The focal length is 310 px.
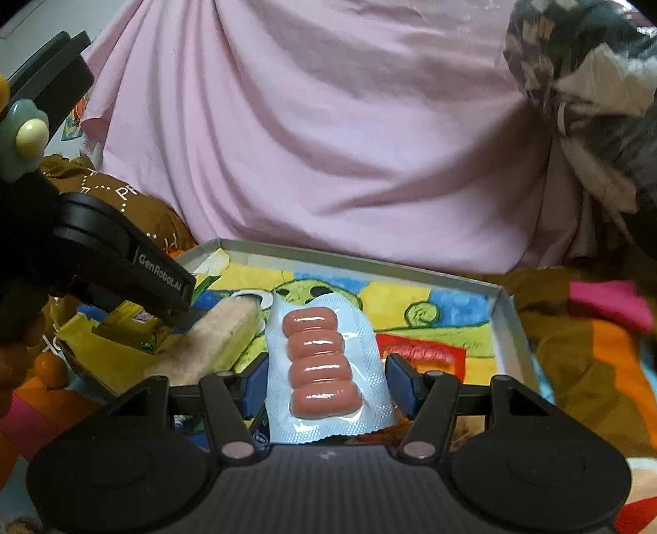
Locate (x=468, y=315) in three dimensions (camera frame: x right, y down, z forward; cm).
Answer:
(13.9, 4.7, 28.2)

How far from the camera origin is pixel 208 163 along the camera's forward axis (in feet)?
1.401

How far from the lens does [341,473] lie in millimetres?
47

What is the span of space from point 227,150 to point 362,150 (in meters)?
0.195

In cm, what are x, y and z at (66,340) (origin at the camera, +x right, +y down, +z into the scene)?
(-20.8, 5.4, 17.4)

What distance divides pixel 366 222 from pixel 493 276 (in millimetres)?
176

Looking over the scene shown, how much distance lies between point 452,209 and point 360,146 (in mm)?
152

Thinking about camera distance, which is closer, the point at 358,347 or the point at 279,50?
the point at 358,347

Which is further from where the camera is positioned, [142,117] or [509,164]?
[142,117]

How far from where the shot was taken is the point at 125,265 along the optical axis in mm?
90

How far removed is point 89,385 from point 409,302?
30.4 centimetres

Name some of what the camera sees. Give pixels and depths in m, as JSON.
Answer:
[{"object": "beige bar", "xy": [218, 337], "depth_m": 0.199}, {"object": "red snack wrapper", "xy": [422, 350], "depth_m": 0.227}, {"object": "yellow packet", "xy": [117, 325], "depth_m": 0.172}]

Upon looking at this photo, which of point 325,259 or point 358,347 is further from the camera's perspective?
point 325,259

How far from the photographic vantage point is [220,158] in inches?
16.49

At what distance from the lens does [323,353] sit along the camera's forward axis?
13.9 cm

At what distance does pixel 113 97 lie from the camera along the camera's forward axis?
0.453 m

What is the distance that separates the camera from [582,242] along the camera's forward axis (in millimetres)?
326

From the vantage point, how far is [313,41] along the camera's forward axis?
15.64 inches
